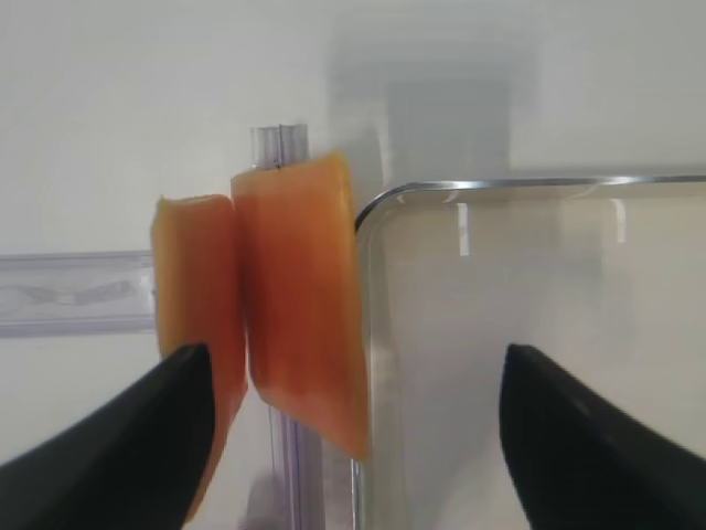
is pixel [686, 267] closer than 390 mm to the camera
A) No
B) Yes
B
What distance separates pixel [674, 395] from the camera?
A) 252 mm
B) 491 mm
A
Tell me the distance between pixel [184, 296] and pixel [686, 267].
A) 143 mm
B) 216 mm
B
